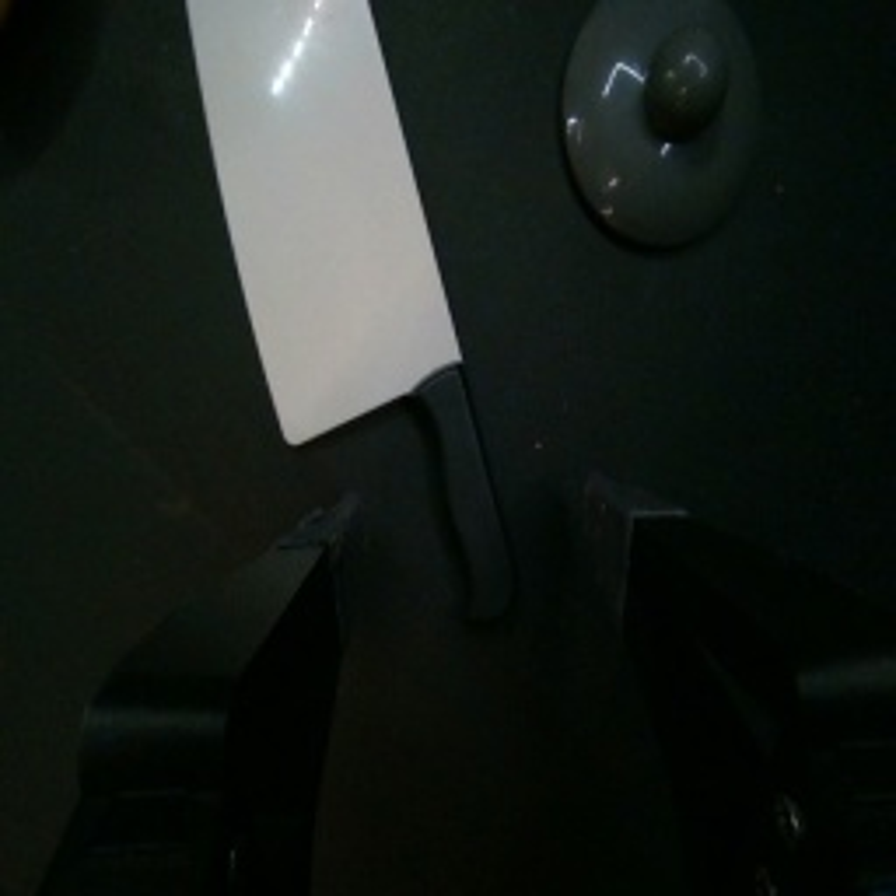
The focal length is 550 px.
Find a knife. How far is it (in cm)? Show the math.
Position in the image: (365, 288)
Endpoints: (257, 332), (440, 283)
Size in pixels = sqrt((440 - 257)^2 + (332 - 283)^2) = 189 px
Physical size: about 5.3 cm
Distance = focal length * physical size / size in pixels = 550 * 5.3 / 189 = 15.4 cm
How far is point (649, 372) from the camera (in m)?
0.156
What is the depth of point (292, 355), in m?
0.156
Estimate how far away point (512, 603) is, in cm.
15.9
